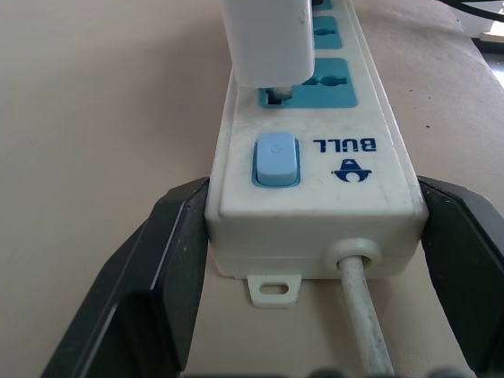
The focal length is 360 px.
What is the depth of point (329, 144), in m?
0.102
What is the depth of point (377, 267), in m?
0.099
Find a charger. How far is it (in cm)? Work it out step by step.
Position in the image: (263, 9)
Edges: (223, 19), (311, 12)
Size in the image = √((311 − 223)² + (19 − 12)²) = 88 px
Physical size ≈ 2.2 cm
Distance from the camera = focal length × physical size / size in the image = 360 × 2.2 / 88 = 9.0 cm
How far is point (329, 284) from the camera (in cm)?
10.7
